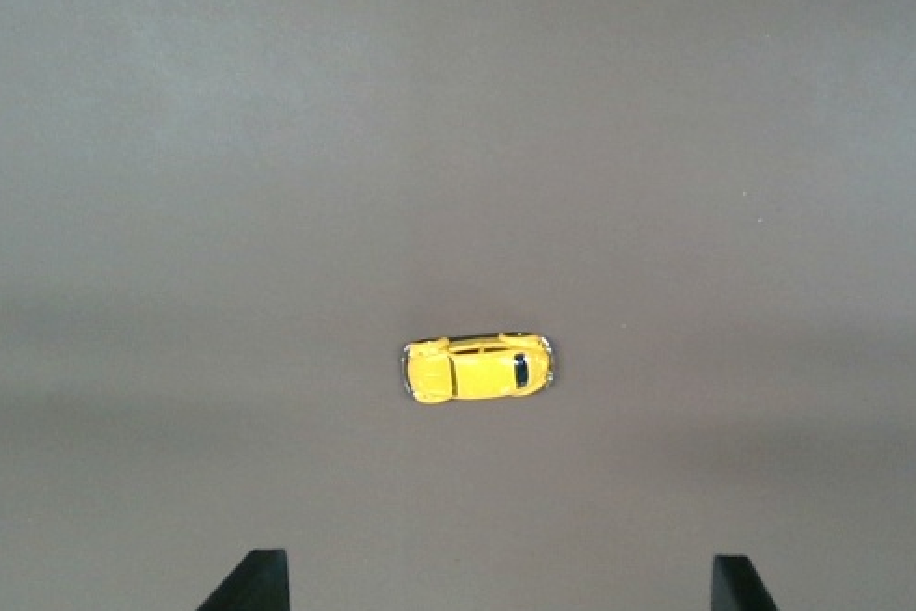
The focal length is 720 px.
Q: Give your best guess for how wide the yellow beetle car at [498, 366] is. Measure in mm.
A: 46
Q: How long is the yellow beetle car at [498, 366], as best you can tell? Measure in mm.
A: 110
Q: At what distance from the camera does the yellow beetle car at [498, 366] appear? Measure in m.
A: 0.517
